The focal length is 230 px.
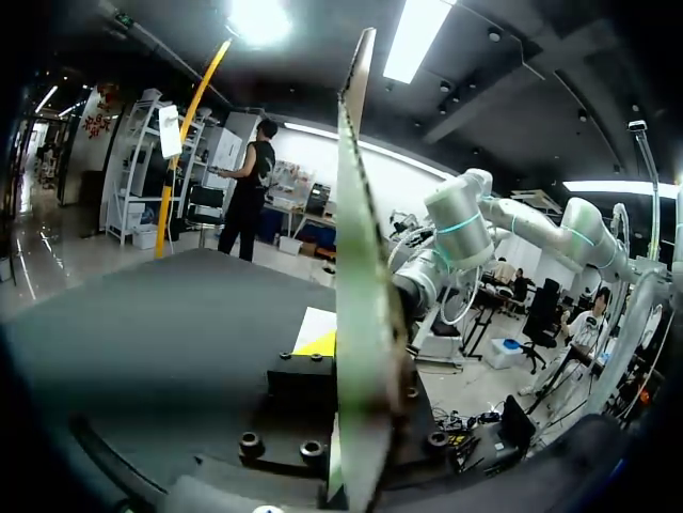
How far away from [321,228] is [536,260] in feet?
18.75

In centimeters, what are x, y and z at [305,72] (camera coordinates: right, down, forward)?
(-62.2, -295.9, 283.3)

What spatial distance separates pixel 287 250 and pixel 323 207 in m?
1.12

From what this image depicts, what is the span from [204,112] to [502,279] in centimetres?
660.8

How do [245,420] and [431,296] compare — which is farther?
[431,296]

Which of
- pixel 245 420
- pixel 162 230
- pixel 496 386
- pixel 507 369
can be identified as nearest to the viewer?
pixel 245 420

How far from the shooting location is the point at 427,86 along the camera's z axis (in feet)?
8.34

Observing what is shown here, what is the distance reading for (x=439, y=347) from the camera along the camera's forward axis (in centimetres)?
161.5

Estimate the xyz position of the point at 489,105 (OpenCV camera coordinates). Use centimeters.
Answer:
(185.3, -185.1, 196.5)

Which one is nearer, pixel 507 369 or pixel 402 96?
pixel 507 369

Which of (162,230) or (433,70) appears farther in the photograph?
(433,70)

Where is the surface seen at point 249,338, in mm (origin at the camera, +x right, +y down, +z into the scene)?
(-159, 147, 339)

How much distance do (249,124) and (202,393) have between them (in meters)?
5.09

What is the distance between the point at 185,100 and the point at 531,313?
6.82 m

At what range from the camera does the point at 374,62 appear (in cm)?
231.8

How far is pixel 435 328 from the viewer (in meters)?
1.69

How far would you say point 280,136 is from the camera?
4493 mm

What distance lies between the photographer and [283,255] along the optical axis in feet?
12.18

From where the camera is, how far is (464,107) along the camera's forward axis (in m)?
2.29

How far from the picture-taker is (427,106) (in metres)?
3.12

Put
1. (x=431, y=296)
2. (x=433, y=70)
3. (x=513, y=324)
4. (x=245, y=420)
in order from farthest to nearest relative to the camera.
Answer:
(x=513, y=324) → (x=433, y=70) → (x=431, y=296) → (x=245, y=420)

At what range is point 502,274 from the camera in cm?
409.3

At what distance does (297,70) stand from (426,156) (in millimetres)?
3133
